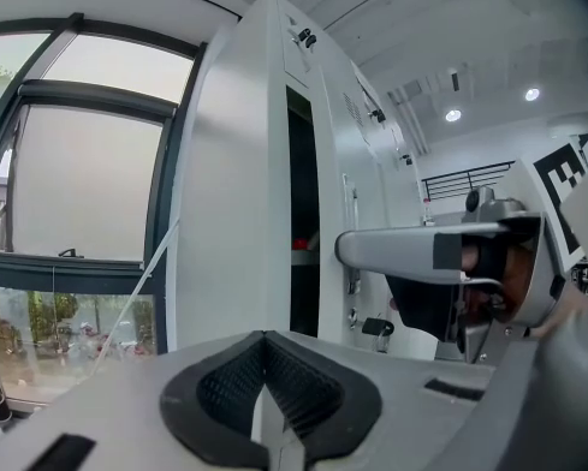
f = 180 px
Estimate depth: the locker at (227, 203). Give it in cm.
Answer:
21.3 cm
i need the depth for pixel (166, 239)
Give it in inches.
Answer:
16.3 in
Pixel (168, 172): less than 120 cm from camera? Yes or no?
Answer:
Yes
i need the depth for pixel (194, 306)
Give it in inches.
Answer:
11.2 in
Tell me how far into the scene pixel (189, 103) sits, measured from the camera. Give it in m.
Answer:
0.720 m
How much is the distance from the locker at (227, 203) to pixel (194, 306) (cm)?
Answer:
21.0 cm
